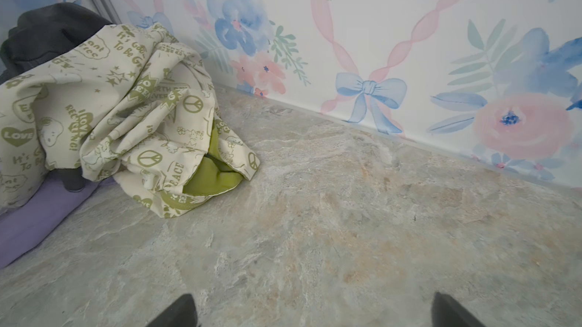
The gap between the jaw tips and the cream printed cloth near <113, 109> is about 404 millimeters.
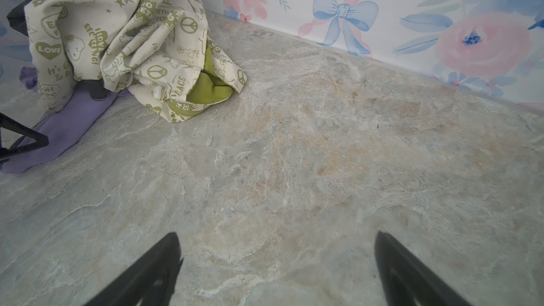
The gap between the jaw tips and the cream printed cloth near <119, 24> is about 411 millimeters.
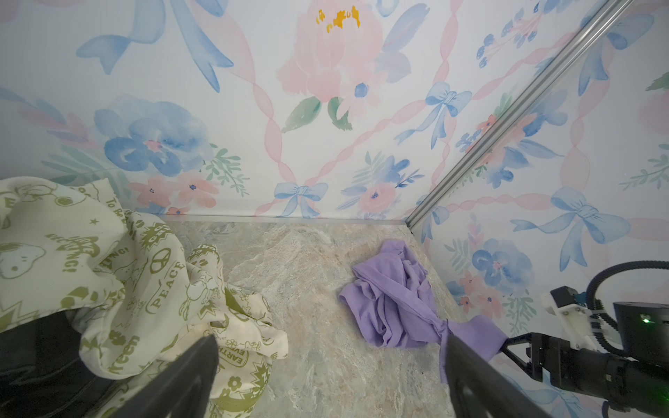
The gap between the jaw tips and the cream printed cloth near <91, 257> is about 249 millimeters.
